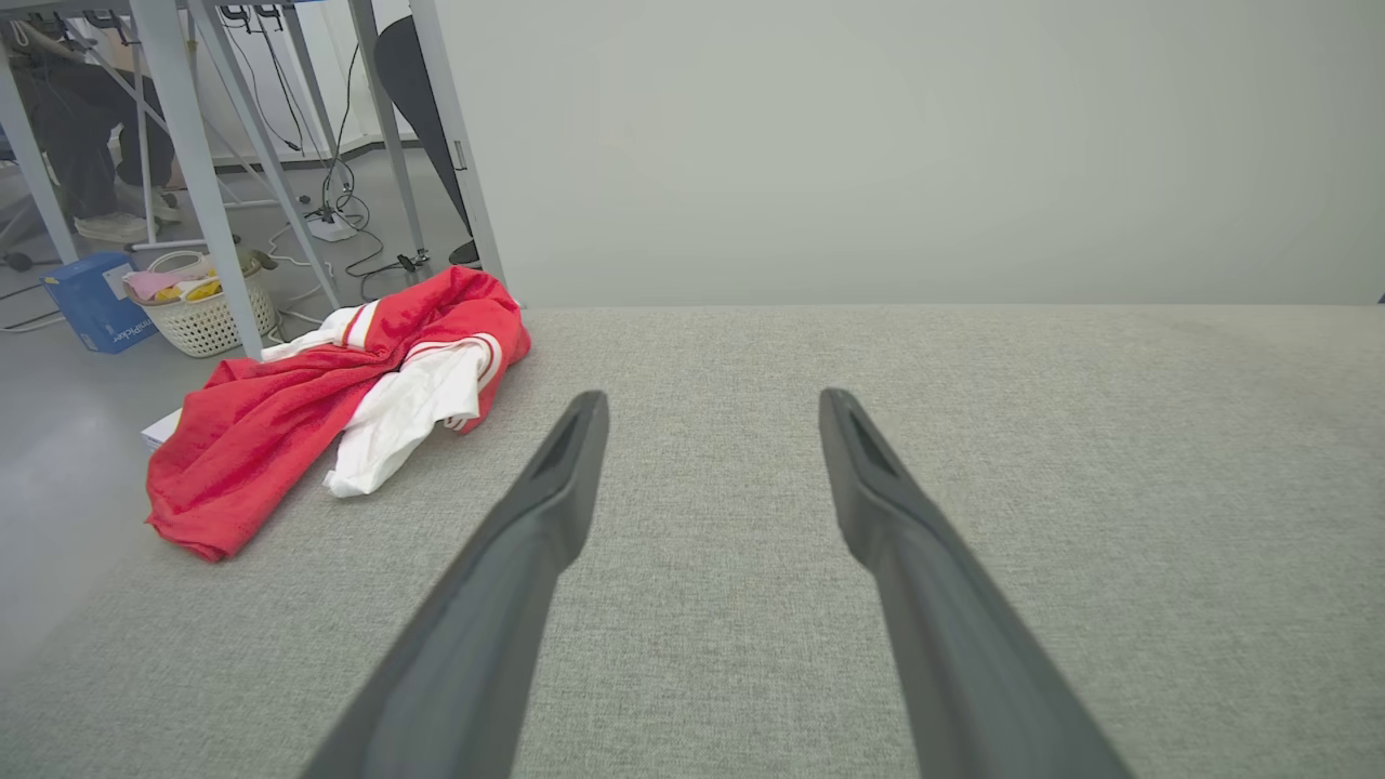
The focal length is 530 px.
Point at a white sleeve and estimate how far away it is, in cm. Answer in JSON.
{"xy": [430, 393], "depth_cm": 29.2}
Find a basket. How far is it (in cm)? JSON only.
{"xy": [195, 322], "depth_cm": 98.8}
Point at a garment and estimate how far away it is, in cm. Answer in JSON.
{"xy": [272, 409], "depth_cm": 28.0}
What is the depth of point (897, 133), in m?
0.540
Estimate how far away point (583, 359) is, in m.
0.369
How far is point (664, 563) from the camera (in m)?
0.229
